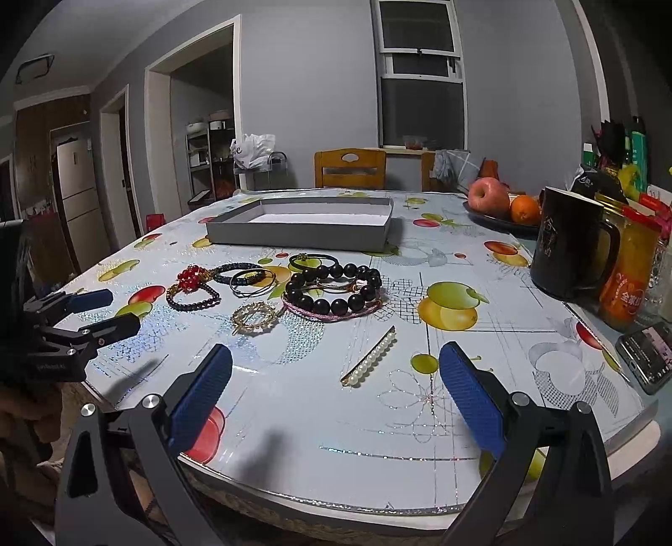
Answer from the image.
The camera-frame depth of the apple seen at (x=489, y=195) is 41.8 centimetres.
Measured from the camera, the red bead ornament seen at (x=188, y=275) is 28.4 centimetres away.
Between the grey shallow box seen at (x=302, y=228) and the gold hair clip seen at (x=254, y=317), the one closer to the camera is the gold hair clip.
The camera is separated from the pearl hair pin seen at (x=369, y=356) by 16.8 centimetres.
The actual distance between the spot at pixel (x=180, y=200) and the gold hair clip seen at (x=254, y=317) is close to 280.0 centimetres.
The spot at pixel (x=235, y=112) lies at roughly 145.7 centimetres from the camera.
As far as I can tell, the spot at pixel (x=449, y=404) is 12.9 centimetres from the camera.
